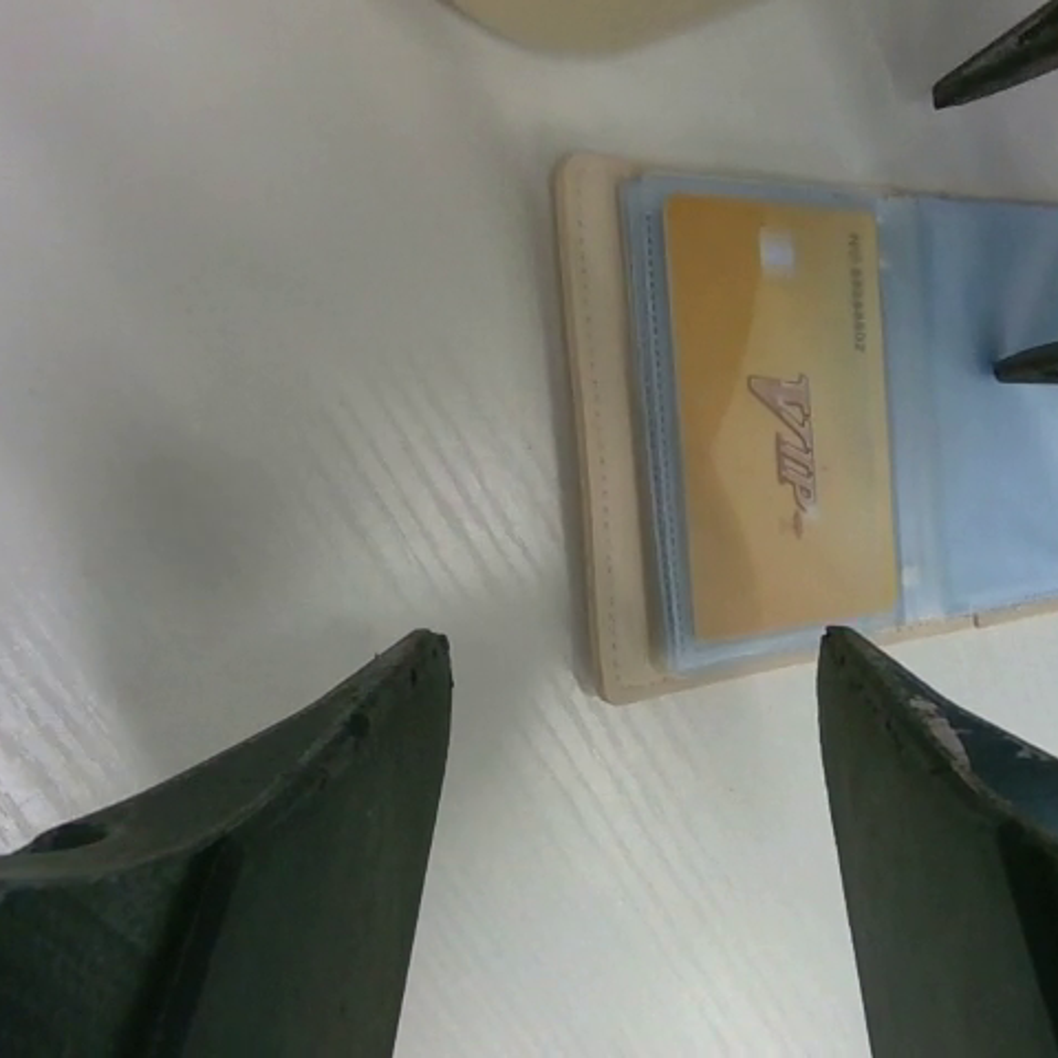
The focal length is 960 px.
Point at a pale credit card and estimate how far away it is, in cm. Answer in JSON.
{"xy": [774, 274], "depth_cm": 19.5}
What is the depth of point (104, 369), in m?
0.148
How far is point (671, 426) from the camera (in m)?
0.184
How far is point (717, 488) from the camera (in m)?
0.189
